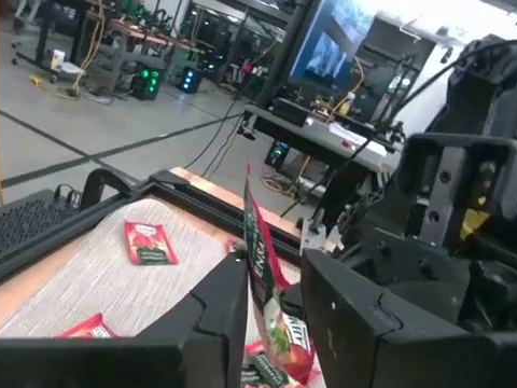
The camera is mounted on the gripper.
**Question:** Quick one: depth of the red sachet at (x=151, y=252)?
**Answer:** Roughly 17.9 inches.

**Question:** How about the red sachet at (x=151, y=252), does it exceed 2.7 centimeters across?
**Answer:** Yep.

